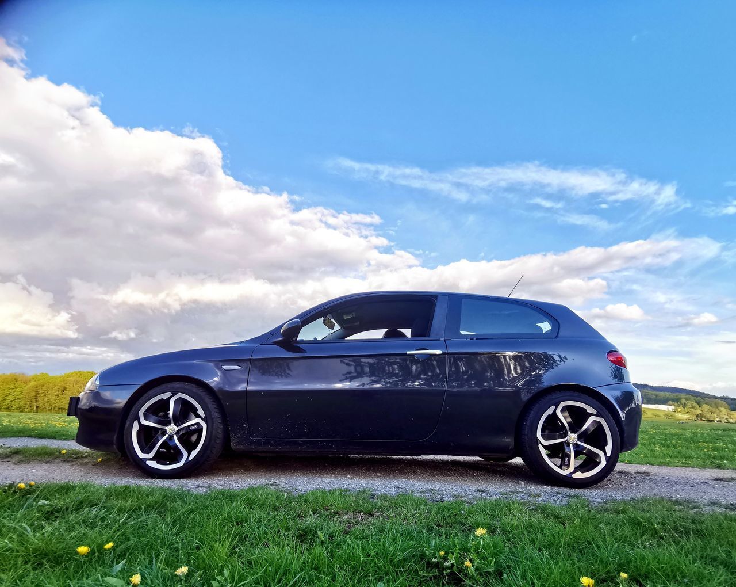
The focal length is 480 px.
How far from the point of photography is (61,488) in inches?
111

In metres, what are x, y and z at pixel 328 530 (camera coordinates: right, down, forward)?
(-0.18, 1.09, 2.22)

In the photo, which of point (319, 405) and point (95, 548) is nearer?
point (95, 548)

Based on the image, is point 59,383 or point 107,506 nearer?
point 107,506

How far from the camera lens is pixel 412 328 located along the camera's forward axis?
4383 millimetres

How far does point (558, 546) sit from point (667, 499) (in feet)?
5.36

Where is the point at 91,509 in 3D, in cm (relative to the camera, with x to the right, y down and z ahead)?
(-139, 108, 243)

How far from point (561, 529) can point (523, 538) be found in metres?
0.24

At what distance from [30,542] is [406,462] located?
3387mm

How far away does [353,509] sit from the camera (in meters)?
2.63

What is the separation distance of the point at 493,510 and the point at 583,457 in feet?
5.49

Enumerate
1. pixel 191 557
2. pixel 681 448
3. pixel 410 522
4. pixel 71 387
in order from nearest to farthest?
1. pixel 191 557
2. pixel 410 522
3. pixel 681 448
4. pixel 71 387

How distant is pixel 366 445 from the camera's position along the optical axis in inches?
153

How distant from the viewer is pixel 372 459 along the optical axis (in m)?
4.88

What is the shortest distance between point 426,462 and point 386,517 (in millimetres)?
2486

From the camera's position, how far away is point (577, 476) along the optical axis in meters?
3.85

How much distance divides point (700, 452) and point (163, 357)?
9.01 meters

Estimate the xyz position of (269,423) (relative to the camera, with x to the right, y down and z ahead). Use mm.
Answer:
(-788, 1047, 3889)

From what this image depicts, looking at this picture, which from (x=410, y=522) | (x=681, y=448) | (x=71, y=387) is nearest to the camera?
(x=410, y=522)

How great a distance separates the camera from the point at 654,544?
2.15 meters

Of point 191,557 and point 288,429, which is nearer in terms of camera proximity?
point 191,557

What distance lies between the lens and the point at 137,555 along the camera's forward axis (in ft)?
6.32

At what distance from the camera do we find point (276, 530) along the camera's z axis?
2201 mm
